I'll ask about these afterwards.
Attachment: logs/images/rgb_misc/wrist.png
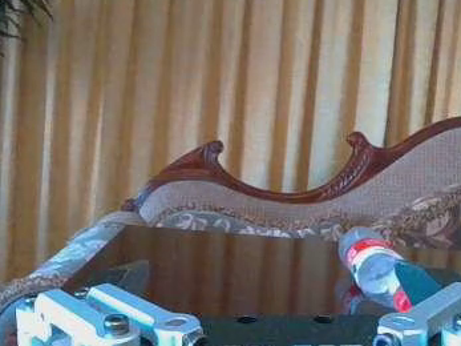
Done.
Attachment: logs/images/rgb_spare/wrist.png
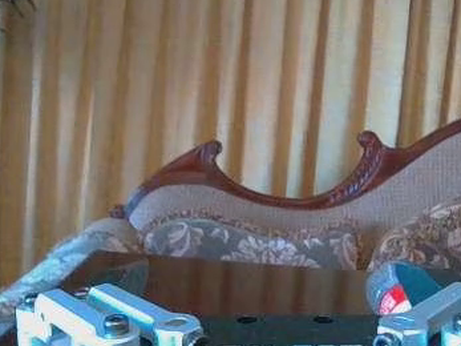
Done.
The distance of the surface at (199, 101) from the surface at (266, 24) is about 0.5 m.
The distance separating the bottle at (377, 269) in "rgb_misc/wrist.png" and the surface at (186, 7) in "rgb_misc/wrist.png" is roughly 2.1 m.
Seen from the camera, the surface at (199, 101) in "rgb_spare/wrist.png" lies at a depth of 2.4 m.
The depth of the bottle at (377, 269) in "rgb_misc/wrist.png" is 0.6 m.
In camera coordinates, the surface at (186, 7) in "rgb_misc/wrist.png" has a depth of 2.5 m.
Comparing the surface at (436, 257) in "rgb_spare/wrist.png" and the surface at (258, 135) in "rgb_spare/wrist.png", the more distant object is the surface at (258, 135) in "rgb_spare/wrist.png".
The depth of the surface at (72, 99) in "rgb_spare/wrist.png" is 2.4 m.
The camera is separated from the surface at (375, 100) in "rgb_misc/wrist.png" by 2.5 m.
